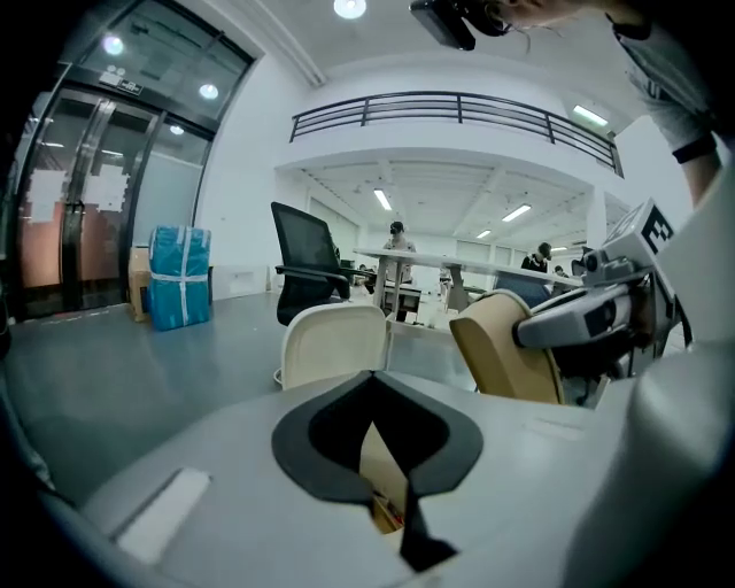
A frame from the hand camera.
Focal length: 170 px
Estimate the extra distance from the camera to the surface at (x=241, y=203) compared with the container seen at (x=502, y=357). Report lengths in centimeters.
Approximately 210cm
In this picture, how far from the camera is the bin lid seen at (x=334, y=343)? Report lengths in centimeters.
Approximately 27cm
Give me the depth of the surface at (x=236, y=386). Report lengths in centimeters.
Approximately 73cm
